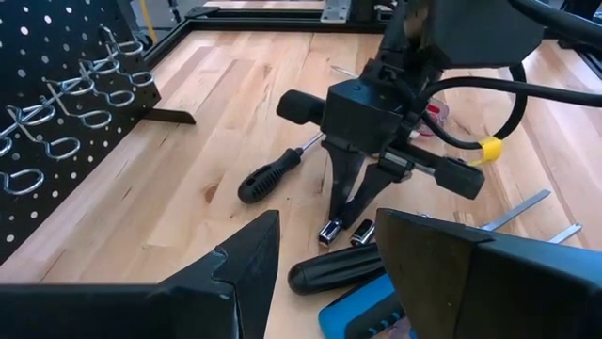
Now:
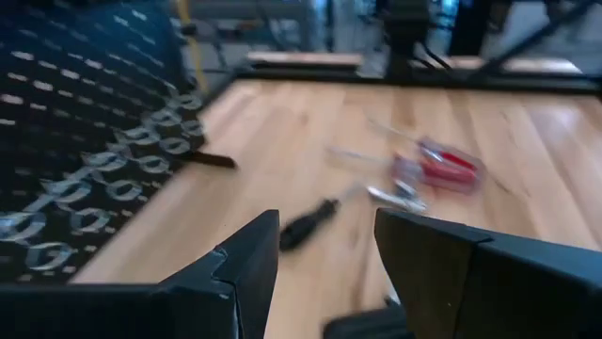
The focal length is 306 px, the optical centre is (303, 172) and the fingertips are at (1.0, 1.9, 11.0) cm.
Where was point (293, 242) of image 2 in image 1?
[256, 193]
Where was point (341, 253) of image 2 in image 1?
[308, 201]
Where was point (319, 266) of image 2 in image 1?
[286, 216]
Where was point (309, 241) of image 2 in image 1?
[276, 192]
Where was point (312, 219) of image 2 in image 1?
[278, 171]
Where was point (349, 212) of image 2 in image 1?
[315, 161]
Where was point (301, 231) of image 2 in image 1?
[265, 182]
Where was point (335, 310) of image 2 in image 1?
[304, 255]
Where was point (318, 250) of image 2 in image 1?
[285, 199]
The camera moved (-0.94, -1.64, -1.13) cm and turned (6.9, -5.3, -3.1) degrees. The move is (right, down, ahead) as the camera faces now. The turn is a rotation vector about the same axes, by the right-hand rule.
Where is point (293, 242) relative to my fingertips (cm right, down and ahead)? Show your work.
In image 1: (256, 193)
Lens distortion: small
Corrected for the turn = (256, 193) rotated by (-6.9, 5.3, 3.1) degrees = (282, 228)
Disparity in y = 228 - 242 = -14 px
Pixels from centre = 228 - 172 = 56 px
Depth = (focal length · move down - pixels from centre · move ahead) / disparity = (306 · (-1.64) - 56 · (-1.13)) / (-14) = (-501.84 - (-63.28)) / (-14) = -438.56 / (-14) = 31.3 cm
Right of the camera = (x - centre x) · depth / focal length = (293 - 303) · 31.3 / 306 = -1.0 cm
Down from the camera = (y - centre y) · depth / focal length = (242 - 172) · 31.3 / 306 = 7.2 cm
Offset = (right, down, depth) - fingertips = (-1.0, 7.2, 31.3) - (1.0, 1.9, 11.0) = (-2.0, 5.3, 20.3) cm
Between the fingers? no
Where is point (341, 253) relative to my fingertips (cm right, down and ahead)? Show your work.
In image 1: (308, 201)
Lens distortion: small
Corrected for the turn = (308, 201) rotated by (-6.9, 5.3, 3.1) degrees = (334, 240)
Disparity in y = 240 - 253 = -13 px
Pixels from centre = 240 - 172 = 68 px
Depth = (focal length · move down - pixels from centre · move ahead) / disparity = (306 · (-1.64) - 68 · (-1.13)) / (-13) = (-501.84 - (-76.84)) / (-13) = -425 / (-13) = 32.7 cm
Right of the camera = (x - centre x) · depth / focal length = (341 - 303) · 32.7 / 306 = 4.1 cm
Down from the camera = (y - centre y) · depth / focal length = (253 - 172) · 32.7 / 306 = 8.7 cm
Offset = (right, down, depth) - fingertips = (4.1, 8.7, 32.7) - (1.0, 1.9, 11.0) = (3.1, 6.8, 21.7) cm
Between the fingers? no
